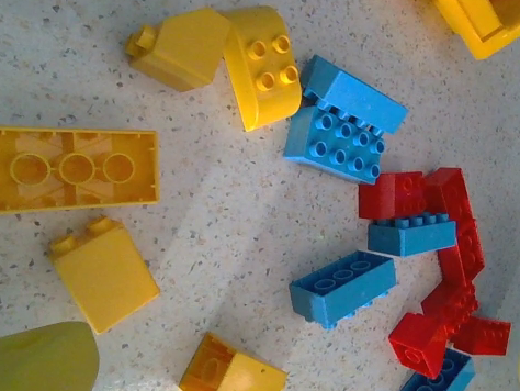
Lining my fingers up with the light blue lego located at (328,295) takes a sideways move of 0.5 inches to the right.
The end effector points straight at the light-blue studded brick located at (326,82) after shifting 0.4 inches to the right and 0.7 inches up.
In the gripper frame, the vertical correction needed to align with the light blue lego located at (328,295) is 3.6 inches down.
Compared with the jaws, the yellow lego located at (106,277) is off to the left.
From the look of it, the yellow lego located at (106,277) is 7.2 inches from the camera.
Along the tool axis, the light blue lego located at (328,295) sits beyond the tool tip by 4.8 inches.
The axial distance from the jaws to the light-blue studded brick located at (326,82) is 6.8 inches.
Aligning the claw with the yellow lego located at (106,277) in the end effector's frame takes 3.4 inches to the left and 1.7 inches down.
